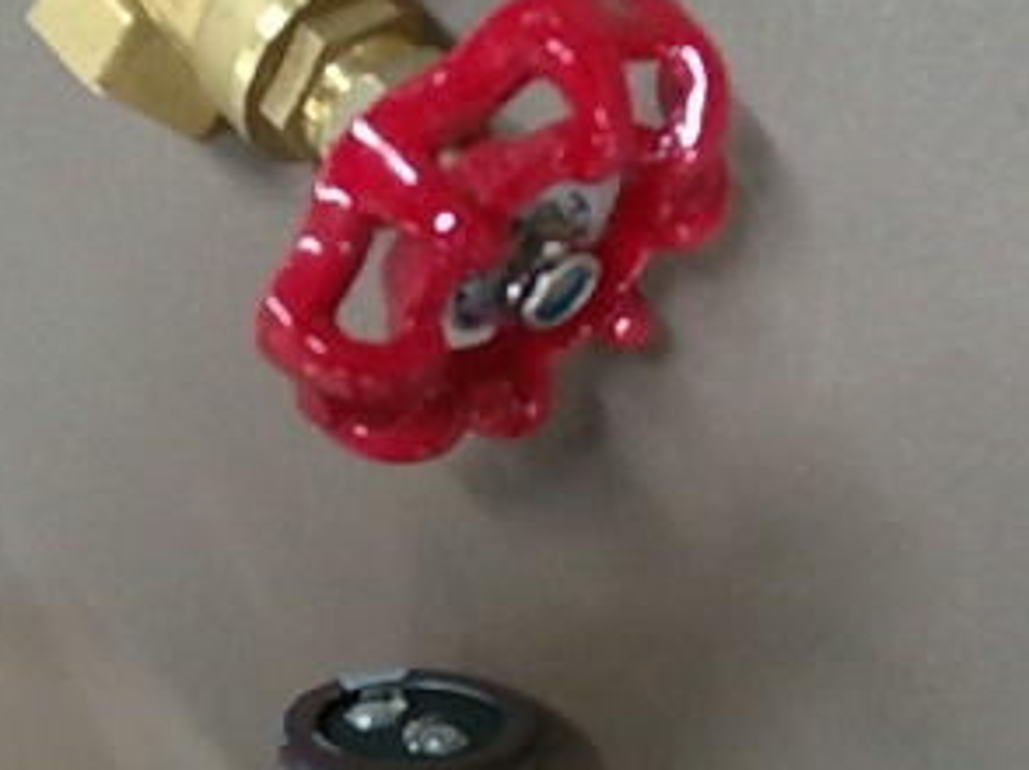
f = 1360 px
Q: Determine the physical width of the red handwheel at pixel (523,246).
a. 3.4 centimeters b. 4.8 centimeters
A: b
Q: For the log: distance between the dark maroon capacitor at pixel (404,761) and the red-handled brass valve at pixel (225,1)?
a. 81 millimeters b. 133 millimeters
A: a
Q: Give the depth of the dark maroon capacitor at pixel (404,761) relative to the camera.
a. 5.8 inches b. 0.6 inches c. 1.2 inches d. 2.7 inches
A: a
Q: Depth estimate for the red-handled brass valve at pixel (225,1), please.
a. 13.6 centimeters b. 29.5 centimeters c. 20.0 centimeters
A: a
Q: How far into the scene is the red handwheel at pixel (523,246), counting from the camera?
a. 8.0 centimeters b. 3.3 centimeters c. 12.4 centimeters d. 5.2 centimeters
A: c
